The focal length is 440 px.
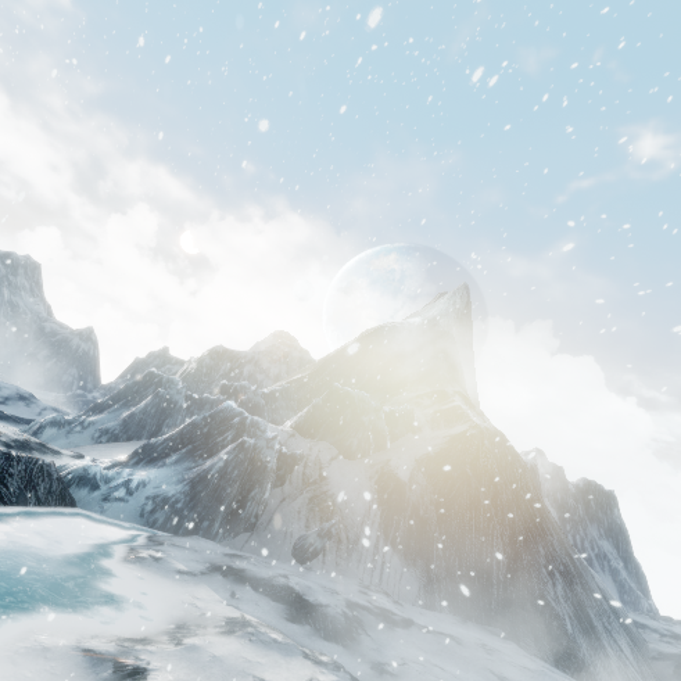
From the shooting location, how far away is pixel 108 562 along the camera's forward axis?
11234mm

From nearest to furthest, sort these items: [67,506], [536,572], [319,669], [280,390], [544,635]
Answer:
[319,669] < [67,506] < [544,635] < [536,572] < [280,390]

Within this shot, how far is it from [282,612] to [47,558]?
5874 mm

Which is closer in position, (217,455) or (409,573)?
(409,573)

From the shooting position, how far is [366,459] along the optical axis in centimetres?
2628

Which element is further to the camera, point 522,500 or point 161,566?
point 522,500

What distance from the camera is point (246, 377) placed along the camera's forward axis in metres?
79.6

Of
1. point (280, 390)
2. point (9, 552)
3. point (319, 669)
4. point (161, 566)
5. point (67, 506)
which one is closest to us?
point (319, 669)

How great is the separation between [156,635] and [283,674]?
2.42 meters

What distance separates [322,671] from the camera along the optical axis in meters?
7.79

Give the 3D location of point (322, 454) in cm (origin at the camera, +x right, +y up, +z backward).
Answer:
(-103, -669, -2543)

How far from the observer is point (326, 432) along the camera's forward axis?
27.9m

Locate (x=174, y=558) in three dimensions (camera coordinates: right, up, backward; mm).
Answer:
(-4896, -6484, -12923)

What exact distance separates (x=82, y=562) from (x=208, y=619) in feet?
12.9

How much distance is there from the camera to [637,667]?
20443 millimetres

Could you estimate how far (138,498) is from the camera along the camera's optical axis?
17392mm

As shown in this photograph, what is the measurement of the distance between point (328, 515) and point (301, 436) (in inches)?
287

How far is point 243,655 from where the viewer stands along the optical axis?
7.66 m

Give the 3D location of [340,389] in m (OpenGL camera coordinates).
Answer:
(0.00, -3.43, -29.77)

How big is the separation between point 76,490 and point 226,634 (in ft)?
34.7

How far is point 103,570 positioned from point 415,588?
1316 cm

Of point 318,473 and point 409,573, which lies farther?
point 318,473

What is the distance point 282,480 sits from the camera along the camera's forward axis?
74.5ft
